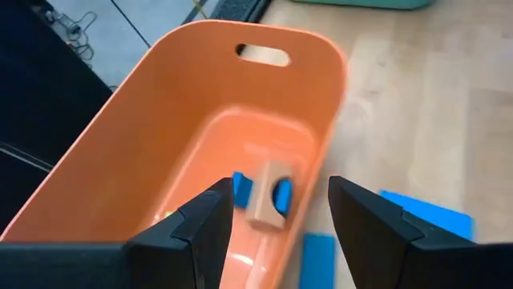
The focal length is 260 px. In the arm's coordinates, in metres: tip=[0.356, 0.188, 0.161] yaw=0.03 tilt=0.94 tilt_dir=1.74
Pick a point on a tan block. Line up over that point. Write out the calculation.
Tan block: pixel (268, 204)
Going straight down, the gripper lands at: (301, 258)
Gap right in the image ≈ -0.025 m
Gap up in the image ≈ 0.044 m
Image right, in the arm's axes = (cos(yaw), sin(yaw)) = (cos(0.03), sin(0.03)) = (1.000, 0.030)
Image up, in the arm's axes = (-sin(yaw), cos(yaw)) = (-0.030, 1.000)
Move = gap right × image right + gap up × image up = -0.025 × (1.000, 0.030) + 0.044 × (-0.030, 1.000) = (-0.026, 0.043) m
Target = tip + move = (0.356, 0.188) + (-0.026, 0.043) = (0.330, 0.231) m
Length of the move = √((-0.026)² + 0.043²) = 0.050 m
Lined up already (within 0.02 m)? 0.050 ≥ 0.02, so no
